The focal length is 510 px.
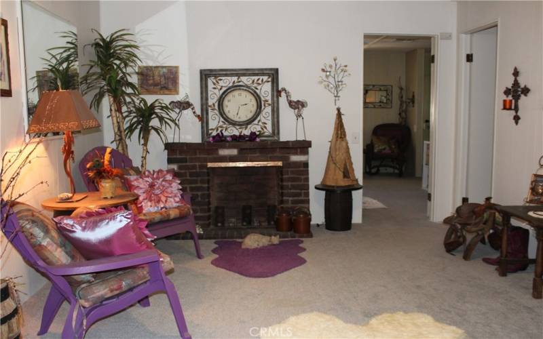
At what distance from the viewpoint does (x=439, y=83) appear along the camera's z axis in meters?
5.88

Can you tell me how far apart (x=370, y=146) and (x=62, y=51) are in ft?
22.9

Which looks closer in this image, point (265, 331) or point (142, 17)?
point (265, 331)

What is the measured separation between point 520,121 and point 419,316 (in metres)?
2.33

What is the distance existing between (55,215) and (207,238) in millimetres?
1966

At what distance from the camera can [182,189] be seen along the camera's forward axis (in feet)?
18.5

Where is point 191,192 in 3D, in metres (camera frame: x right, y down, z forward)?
(-0.87, 0.25, 5.61)

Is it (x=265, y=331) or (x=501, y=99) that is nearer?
(x=265, y=331)

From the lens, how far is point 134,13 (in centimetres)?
562

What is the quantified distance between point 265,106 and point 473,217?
249cm

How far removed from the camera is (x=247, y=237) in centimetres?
509

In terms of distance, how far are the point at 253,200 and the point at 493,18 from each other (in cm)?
309

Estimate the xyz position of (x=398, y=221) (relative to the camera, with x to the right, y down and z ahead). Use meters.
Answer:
(1.51, 0.62, 6.06)

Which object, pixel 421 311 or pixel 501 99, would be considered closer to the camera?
pixel 421 311

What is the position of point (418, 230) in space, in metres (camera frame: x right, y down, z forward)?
(1.61, 0.67, 5.61)

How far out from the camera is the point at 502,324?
3146 millimetres

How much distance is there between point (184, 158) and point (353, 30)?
93.4 inches

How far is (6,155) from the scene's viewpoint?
132 inches

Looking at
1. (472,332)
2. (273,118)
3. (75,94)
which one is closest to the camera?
(472,332)

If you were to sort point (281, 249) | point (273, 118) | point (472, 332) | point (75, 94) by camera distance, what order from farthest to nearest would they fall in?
1. point (273, 118)
2. point (281, 249)
3. point (75, 94)
4. point (472, 332)

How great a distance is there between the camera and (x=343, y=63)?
19.0 feet

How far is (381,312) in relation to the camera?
335 centimetres

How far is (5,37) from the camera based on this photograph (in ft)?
11.3
